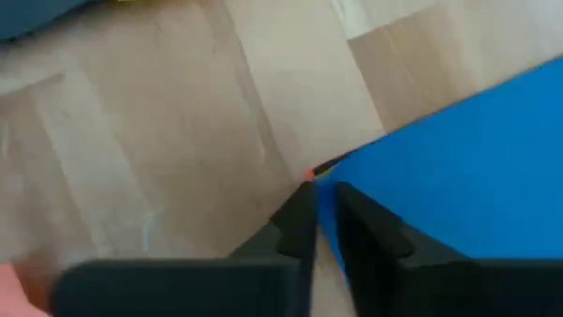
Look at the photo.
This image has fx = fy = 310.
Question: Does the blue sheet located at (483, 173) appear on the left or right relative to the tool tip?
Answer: right

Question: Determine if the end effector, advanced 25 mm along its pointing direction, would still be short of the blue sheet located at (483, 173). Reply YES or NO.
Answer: NO.

